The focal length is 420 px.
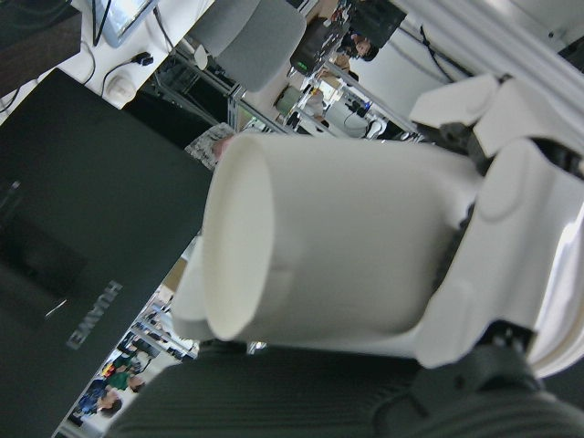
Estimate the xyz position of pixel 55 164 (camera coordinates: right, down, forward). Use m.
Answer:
(-0.340, -0.082, 0.603)

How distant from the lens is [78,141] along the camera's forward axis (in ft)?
2.000

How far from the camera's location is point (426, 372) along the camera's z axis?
8.3 centimetres

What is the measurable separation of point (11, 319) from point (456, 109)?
0.656 m

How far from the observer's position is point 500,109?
0.096m

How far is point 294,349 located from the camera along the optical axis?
104 mm

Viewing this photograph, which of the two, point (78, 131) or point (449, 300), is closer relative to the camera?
point (449, 300)

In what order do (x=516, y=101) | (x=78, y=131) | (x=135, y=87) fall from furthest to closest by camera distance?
(x=135, y=87)
(x=78, y=131)
(x=516, y=101)

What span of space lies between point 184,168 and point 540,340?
0.582m

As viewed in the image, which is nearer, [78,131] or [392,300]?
[392,300]

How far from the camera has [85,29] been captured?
77.0cm

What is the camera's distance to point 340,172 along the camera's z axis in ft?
0.324

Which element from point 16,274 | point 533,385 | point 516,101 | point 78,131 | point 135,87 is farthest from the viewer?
point 135,87

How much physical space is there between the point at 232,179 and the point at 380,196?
0.133 feet

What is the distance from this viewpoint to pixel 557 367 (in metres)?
0.103

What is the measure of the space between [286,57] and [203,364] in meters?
1.966

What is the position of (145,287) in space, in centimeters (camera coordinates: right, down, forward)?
(-21.2, 9.4, 60.7)

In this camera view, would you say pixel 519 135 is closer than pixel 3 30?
Yes

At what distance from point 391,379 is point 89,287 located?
58.5 cm

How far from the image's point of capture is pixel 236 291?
4.11 inches

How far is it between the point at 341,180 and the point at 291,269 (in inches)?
0.94

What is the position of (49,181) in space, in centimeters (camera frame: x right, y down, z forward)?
(-34.6, -5.8, 60.0)

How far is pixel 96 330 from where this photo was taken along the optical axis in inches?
23.29
